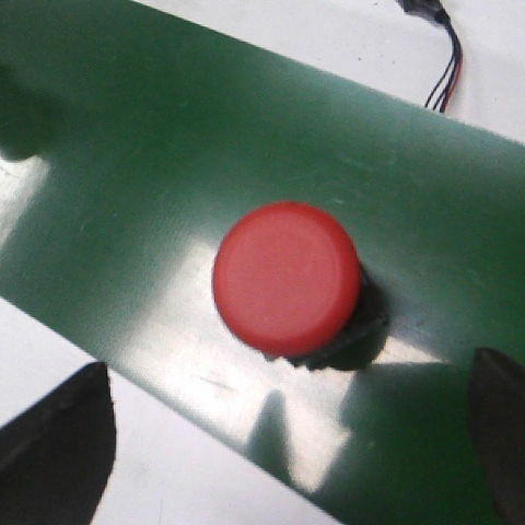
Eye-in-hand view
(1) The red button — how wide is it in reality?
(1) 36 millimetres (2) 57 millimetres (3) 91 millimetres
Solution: 1
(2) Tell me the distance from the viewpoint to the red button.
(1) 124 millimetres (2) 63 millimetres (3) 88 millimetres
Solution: 1
